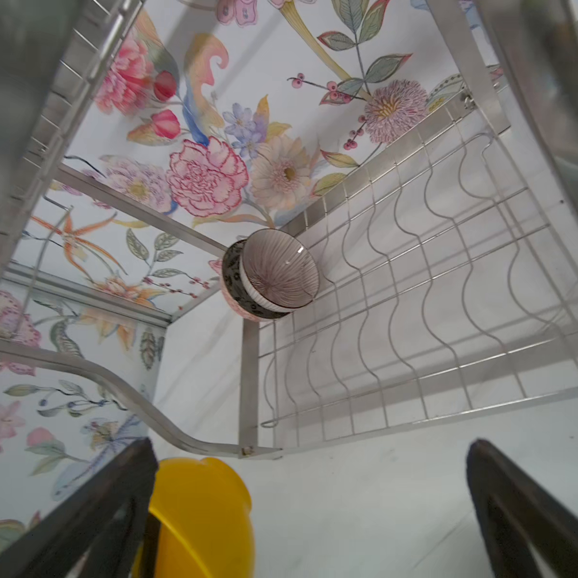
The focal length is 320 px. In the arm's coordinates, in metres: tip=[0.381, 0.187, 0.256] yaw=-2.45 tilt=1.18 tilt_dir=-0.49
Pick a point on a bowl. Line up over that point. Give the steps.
Bowl: pixel (278, 268)
Going straight down, the gripper lands at: (525, 485)
Error right in the image ≈ -0.219 m
Error up in the image ≈ 0.249 m
Image right, in the arm's axes = (cos(yaw), sin(yaw)) = (cos(-2.45), sin(-2.45)) = (-0.770, -0.638)
Image up, in the arm's axes = (-sin(yaw), cos(yaw)) = (0.638, -0.770)
Move = error right * image right + error up * image up = -0.219 * (-0.770, -0.638) + 0.249 * (0.638, -0.770) = (0.327, -0.052) m
Goal = tip + move = (0.381, 0.187) + (0.327, -0.052) = (0.708, 0.135) m
Distance to move = sqrt(0.327^2 + (-0.052)^2) = 0.331 m
Lined up already (within 0.02 m)? 0.331 >= 0.02, so no
